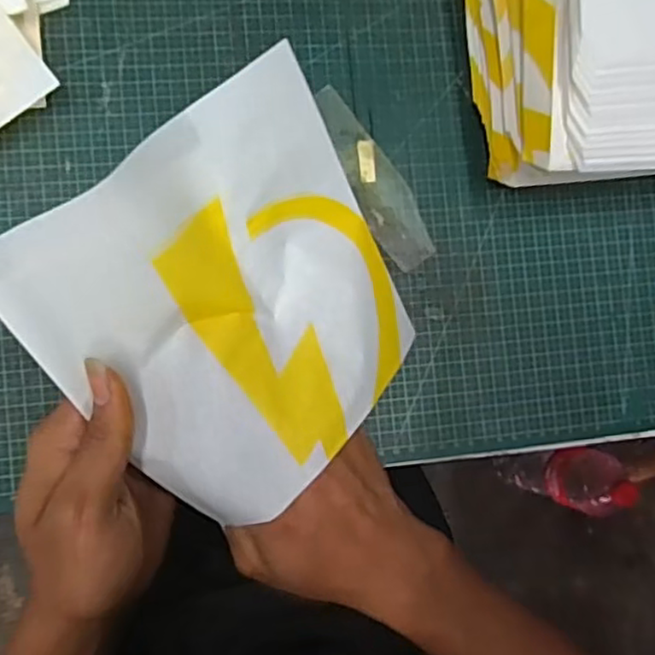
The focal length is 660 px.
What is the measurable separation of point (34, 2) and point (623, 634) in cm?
120.1

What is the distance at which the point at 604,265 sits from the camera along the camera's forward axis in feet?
1.49

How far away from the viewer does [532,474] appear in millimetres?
1088

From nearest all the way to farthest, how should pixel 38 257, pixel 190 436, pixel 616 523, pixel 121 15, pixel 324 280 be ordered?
pixel 38 257 < pixel 190 436 < pixel 324 280 < pixel 121 15 < pixel 616 523

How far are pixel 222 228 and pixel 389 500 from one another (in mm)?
164

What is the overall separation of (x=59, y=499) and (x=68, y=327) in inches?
2.70

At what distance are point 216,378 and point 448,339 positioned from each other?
0.607 feet

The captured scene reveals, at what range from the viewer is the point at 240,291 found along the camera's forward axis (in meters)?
0.31

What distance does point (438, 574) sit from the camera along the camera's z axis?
342 mm

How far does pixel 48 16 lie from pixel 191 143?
0.646 ft

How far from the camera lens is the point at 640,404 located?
451 mm

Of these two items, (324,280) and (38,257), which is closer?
(38,257)

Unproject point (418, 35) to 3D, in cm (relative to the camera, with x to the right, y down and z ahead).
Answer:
(6.0, -19.3, 44.0)

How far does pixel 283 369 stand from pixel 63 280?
0.356ft

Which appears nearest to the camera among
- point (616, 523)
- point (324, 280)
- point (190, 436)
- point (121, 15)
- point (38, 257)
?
point (38, 257)

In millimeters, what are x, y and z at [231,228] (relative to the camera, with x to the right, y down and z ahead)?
(-44, -45, 299)

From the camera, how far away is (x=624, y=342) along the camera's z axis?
452 millimetres

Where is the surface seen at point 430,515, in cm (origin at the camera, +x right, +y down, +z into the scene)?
(10.0, 18.2, 64.4)

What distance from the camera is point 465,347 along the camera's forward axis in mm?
432

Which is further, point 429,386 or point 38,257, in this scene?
point 429,386

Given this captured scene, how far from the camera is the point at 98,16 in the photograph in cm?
40.0

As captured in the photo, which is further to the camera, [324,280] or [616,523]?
[616,523]

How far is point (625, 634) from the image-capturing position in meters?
1.11
